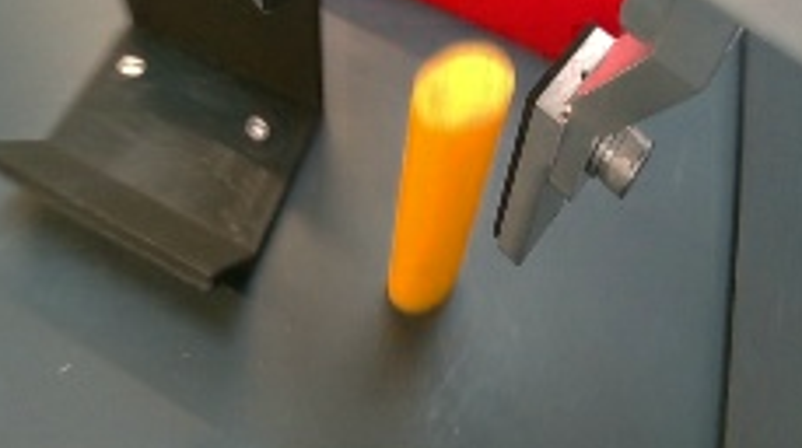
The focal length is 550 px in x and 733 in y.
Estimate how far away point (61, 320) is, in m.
0.24
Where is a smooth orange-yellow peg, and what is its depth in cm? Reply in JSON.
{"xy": [460, 103], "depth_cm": 16.8}
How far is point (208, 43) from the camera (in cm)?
28.7
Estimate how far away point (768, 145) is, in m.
0.27
